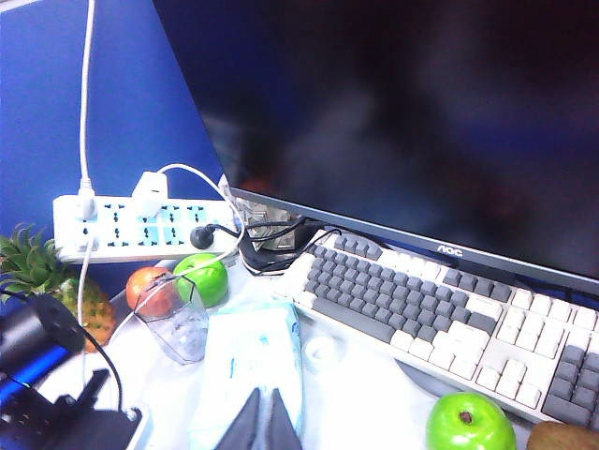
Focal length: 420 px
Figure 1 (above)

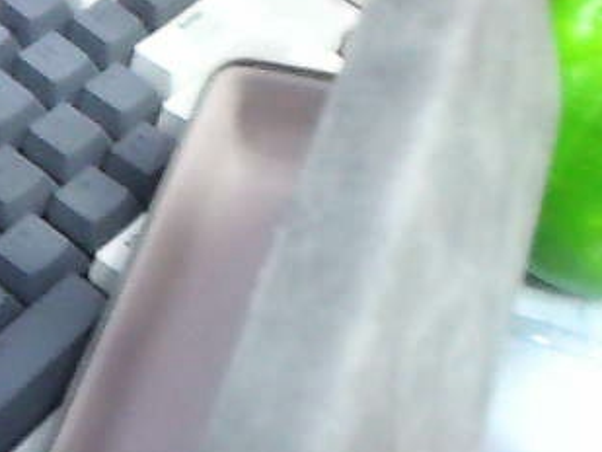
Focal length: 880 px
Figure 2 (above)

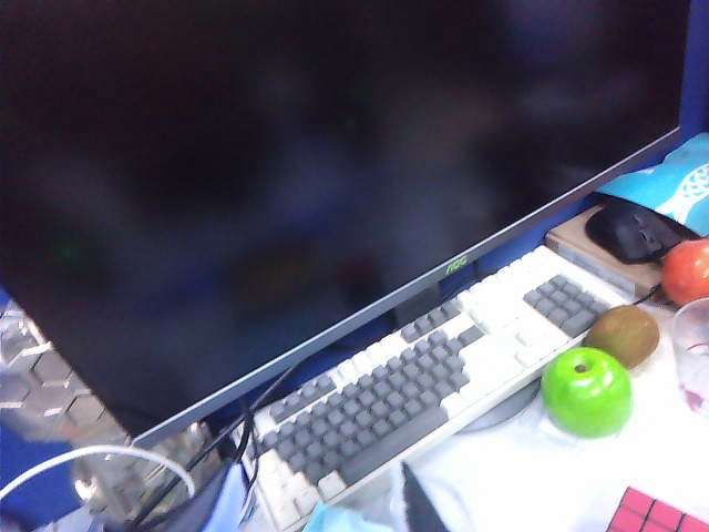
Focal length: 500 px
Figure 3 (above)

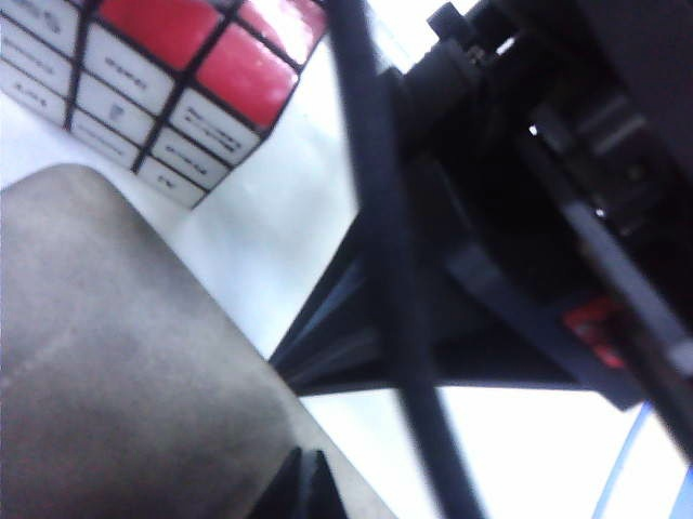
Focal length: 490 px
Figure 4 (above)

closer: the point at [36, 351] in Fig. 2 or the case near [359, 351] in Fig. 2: case near [359, 351] in Fig. 2
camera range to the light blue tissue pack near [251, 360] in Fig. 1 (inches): 20.3
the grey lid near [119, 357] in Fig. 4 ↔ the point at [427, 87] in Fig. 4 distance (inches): 3.3
